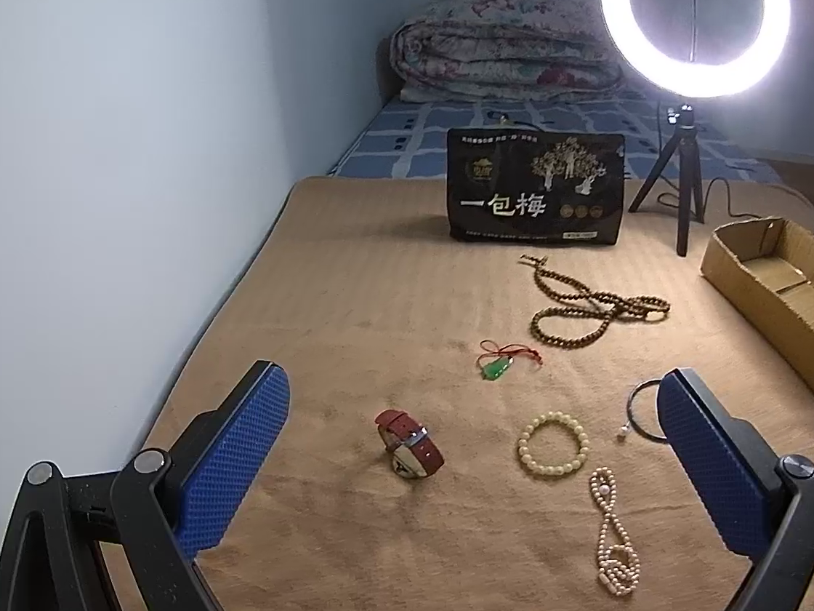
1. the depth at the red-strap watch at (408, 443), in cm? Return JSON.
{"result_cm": 29.0}
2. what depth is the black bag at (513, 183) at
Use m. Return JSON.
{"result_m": 0.580}
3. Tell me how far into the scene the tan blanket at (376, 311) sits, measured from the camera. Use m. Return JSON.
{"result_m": 0.483}
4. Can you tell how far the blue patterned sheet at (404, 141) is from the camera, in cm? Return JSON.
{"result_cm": 101.1}
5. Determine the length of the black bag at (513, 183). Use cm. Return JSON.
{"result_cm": 23.3}
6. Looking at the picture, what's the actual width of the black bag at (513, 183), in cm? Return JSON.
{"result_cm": 14.7}
